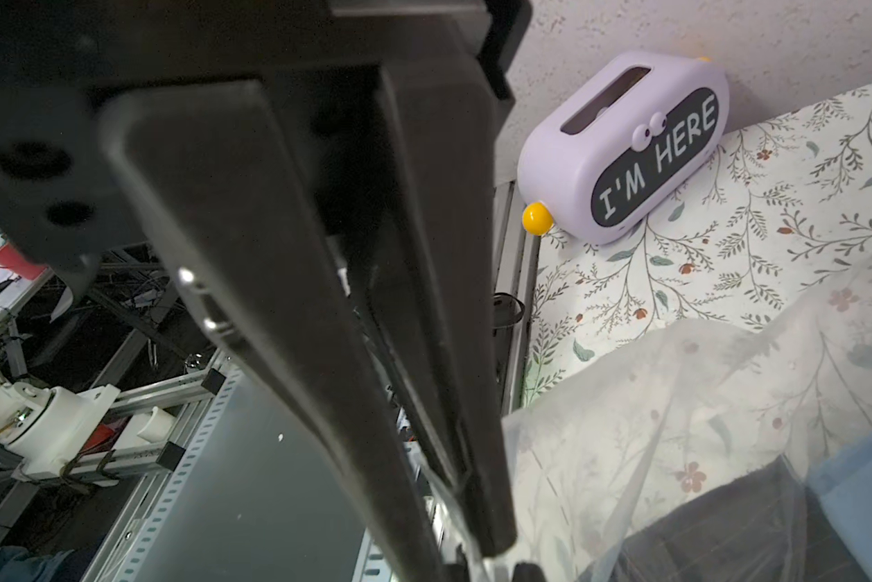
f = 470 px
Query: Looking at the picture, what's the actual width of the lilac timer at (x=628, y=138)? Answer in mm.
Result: It's about 134 millimetres across.
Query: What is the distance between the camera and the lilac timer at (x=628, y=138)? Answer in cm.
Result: About 41.8 centimetres.
